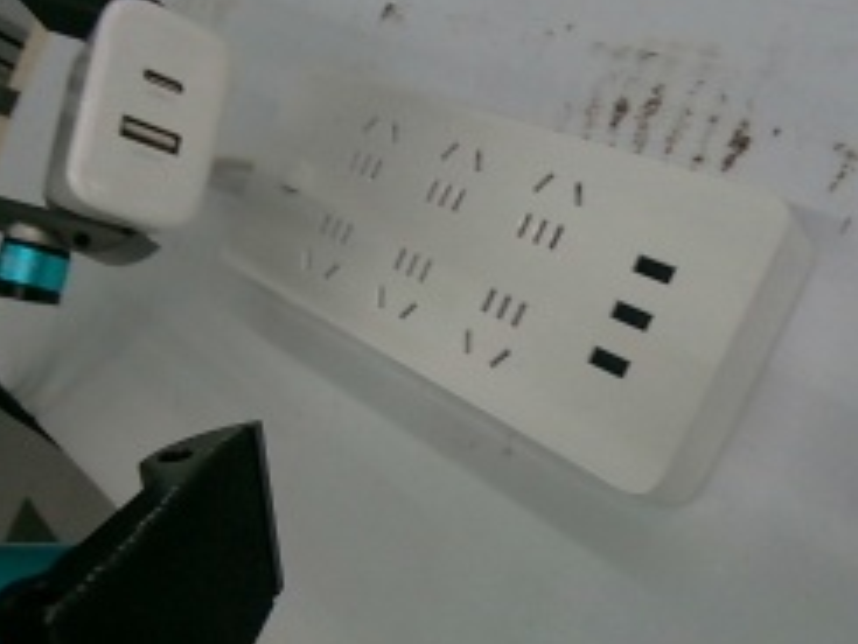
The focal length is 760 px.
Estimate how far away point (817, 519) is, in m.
0.20
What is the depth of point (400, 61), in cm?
31.6
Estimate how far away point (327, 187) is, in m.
0.28
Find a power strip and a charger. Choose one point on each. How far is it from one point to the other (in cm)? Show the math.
Power strip: pixel (569, 274), depth ≈ 22.0 cm
Charger: pixel (145, 96), depth ≈ 16.5 cm
Offset across the image ≈ 9.9 cm
Depth offset = 22.0 - 16.5 = 5.5 cm
Total distance = √(offset across the image² + depth offset²) = √(9.9² + 5.5²) = 11.3 cm
